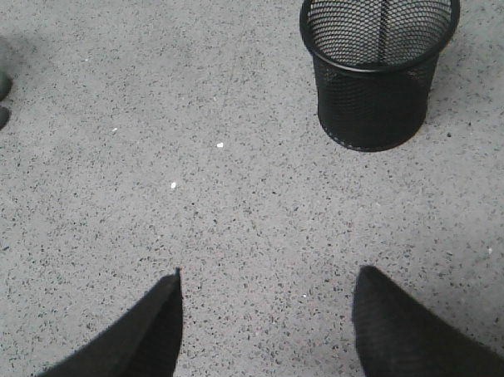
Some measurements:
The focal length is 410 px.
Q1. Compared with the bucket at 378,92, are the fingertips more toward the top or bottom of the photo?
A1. bottom

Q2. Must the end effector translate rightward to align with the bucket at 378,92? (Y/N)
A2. Y

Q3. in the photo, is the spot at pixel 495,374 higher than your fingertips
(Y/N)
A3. N

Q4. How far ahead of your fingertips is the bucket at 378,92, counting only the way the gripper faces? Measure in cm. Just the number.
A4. 14.7

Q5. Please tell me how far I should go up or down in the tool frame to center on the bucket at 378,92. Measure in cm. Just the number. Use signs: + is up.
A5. 4.1

